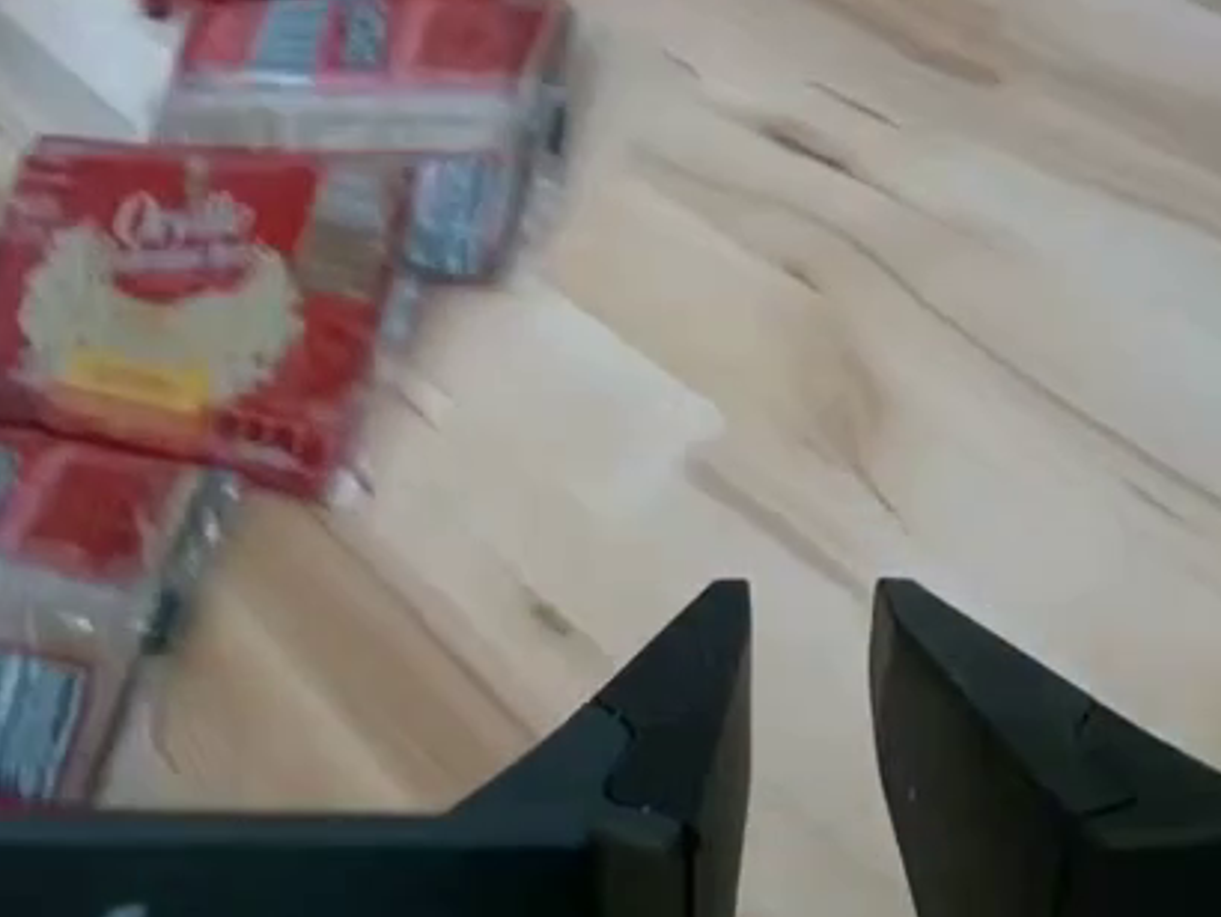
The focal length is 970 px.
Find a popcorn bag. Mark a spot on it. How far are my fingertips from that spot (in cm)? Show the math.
Where the fingertips would meet: pixel (814, 619), depth ≈ 10.9 cm
Popcorn bag: pixel (168, 334), depth ≈ 31.5 cm
Forward = object depth − fingertip depth = 31.5 − 10.9 = 20.6 cm
Right of the fingertips ≈ -19.2 cm
Down from the fingertips ≈ -5.8 cm
Total distance = √(forward² + right² + down²) = √(20.6² + (-19.2)² + (-5.8)²) = 28.8 cm
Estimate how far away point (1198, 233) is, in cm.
25.3
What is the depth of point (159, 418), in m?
0.307
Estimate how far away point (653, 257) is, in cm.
29.6
